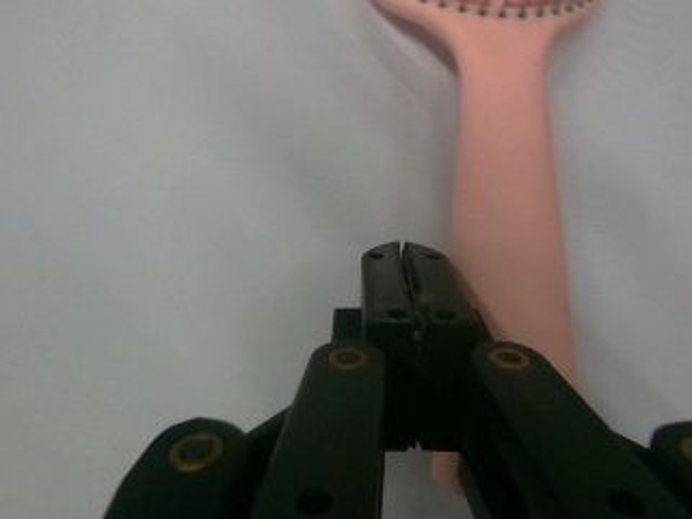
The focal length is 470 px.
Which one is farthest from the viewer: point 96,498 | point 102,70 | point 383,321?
point 102,70

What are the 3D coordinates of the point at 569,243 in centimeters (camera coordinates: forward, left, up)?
(12.2, -5.9, 0.4)

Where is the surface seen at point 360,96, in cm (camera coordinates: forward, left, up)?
(12.9, -0.4, 4.5)

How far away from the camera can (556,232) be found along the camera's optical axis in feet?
0.315

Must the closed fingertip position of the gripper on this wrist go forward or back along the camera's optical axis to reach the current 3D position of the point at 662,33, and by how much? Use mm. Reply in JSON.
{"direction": "forward", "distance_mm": 22}

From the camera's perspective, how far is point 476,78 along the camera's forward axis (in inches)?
4.13

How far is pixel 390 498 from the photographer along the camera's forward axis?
3.89 inches

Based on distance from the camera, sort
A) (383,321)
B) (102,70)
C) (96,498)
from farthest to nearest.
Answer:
(102,70) > (96,498) > (383,321)

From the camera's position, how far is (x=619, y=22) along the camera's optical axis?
0.442 feet

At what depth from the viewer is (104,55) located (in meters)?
0.130

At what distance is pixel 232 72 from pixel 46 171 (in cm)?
5.5

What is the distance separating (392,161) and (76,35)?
9.5 centimetres

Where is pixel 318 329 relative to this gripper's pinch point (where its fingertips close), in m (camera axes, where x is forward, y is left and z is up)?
(0.004, 0.017, -0.011)

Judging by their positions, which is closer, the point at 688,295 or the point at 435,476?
the point at 435,476

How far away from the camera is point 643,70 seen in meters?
0.132

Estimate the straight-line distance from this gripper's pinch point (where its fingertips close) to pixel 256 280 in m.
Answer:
0.034

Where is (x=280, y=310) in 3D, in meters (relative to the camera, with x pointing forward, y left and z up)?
(0.118, 0.016, -0.013)

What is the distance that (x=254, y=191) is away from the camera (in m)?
0.123

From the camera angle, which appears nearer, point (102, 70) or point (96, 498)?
point (96, 498)

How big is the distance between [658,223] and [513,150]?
0.056 metres

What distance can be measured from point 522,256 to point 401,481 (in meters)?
0.053

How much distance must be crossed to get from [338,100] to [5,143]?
89mm

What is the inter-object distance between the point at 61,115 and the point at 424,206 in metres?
0.100

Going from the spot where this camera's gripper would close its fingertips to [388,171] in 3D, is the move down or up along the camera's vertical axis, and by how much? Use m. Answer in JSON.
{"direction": "up", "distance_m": 0.030}

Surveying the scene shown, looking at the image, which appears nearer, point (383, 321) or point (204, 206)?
point (383, 321)

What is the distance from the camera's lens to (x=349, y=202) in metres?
0.123

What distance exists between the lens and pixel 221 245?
0.121 m
